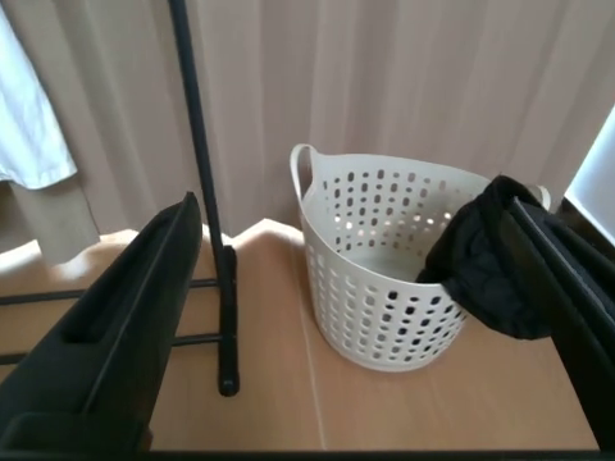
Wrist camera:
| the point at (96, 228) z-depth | 109.7 cm. |
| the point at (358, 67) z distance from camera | 88.3 cm. |
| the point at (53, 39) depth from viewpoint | 78.1 cm. |
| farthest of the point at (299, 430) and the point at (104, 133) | The point at (104, 133). |
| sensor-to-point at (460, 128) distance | 101.4 cm. |
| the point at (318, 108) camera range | 93.7 cm. |
